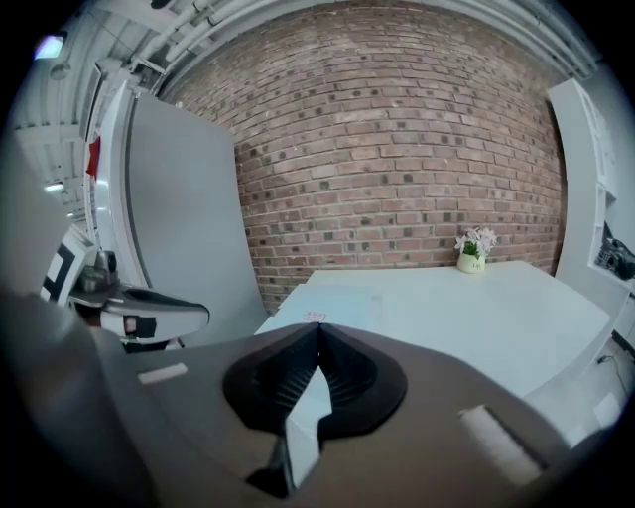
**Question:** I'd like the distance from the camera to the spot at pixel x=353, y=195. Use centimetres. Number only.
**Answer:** 60.5

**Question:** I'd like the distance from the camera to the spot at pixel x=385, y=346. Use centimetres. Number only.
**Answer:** 7.0

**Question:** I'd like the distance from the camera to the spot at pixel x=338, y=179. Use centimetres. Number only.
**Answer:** 59.8

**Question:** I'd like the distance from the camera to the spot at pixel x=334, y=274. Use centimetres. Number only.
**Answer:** 67.7

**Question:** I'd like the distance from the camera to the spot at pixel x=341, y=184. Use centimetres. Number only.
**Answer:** 60.2

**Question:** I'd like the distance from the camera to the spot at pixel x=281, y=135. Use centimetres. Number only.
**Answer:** 58.6

